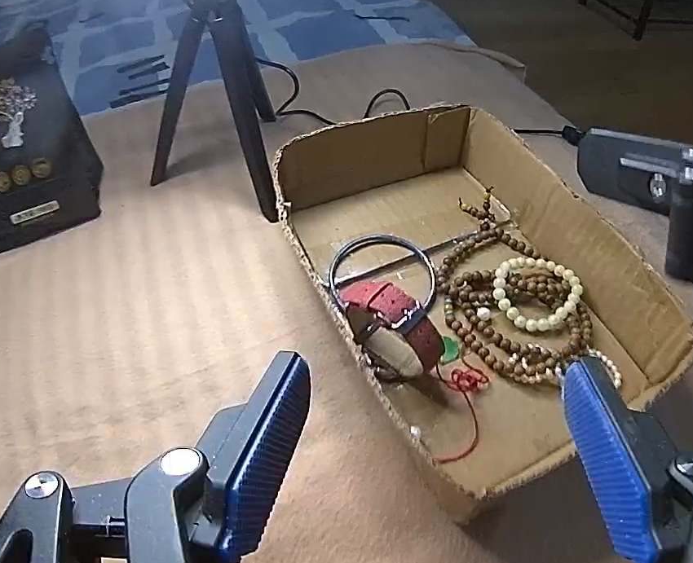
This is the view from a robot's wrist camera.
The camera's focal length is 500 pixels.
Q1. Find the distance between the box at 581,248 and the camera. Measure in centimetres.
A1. 31.2 centimetres

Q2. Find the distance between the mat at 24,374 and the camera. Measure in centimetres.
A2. 29.4 centimetres

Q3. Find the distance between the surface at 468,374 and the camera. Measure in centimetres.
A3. 28.3 centimetres

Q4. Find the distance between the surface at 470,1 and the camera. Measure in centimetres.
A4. 152.8 centimetres

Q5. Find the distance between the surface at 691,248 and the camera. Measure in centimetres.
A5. 6.7 centimetres

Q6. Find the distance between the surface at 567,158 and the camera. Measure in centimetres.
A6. 43.4 centimetres

